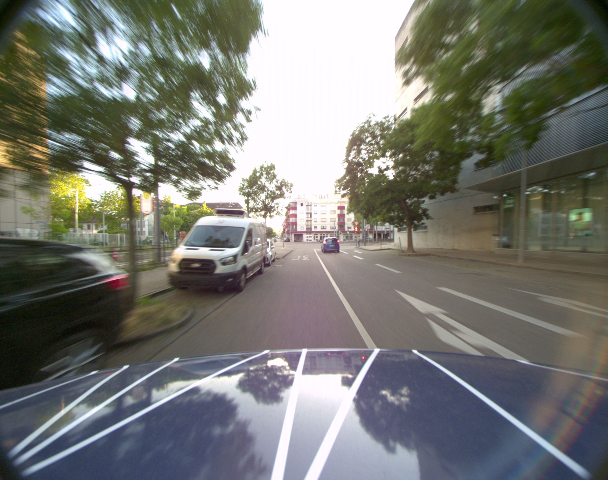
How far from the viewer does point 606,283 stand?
6.45m

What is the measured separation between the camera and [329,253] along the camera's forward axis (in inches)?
865

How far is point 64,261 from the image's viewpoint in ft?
7.65

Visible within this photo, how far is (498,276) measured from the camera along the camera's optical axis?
27.2ft

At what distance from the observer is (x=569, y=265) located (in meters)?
8.96

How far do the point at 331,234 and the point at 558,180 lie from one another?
67742 millimetres

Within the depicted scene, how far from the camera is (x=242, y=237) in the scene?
673 centimetres

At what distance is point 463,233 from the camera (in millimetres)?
16507

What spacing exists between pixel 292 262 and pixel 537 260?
44.2 ft

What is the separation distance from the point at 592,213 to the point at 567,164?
12.2 feet

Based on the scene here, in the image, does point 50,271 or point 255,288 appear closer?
point 50,271

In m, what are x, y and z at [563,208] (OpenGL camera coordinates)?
(13.57, 1.81, -11.23)

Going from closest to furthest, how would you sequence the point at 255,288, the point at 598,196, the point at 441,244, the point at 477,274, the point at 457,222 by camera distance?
the point at 255,288, the point at 477,274, the point at 598,196, the point at 457,222, the point at 441,244

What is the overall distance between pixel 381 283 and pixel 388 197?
7412 mm

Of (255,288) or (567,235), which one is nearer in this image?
(255,288)

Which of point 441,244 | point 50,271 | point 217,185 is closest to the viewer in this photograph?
point 50,271

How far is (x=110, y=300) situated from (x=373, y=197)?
1382cm

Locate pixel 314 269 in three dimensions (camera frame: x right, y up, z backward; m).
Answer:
(0.50, -1.46, -11.34)

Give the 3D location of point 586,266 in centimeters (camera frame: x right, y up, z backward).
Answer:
(1124, -97, -853)

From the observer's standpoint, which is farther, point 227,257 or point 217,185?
point 227,257

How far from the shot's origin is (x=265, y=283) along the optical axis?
8265 millimetres

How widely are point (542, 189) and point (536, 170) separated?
271 centimetres

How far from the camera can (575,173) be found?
9179 millimetres
